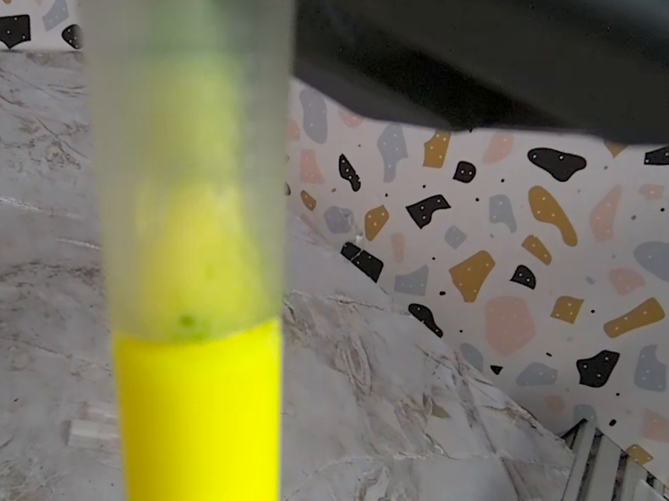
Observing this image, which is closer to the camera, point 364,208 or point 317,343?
point 317,343

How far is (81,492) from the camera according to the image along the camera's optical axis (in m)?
0.284

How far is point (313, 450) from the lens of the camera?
1.332 ft

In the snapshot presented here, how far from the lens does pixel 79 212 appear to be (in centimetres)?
47.1

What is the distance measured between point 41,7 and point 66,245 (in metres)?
0.395

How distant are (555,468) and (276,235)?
0.576 m

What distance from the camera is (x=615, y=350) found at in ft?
2.080

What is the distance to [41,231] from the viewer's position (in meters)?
0.427

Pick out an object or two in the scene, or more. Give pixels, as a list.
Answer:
- clear pen cap (190, 123)

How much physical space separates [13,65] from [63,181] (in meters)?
0.205

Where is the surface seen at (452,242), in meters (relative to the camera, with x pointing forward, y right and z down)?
(0.682, 0.122, -0.003)

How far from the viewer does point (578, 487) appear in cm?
54.7

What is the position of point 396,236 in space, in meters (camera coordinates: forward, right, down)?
(0.707, 0.063, -0.010)

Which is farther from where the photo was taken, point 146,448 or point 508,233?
point 508,233

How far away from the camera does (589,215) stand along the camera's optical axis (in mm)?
626

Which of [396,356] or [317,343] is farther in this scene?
[396,356]

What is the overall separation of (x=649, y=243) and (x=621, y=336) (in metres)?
0.088

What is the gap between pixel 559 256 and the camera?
0.641 m
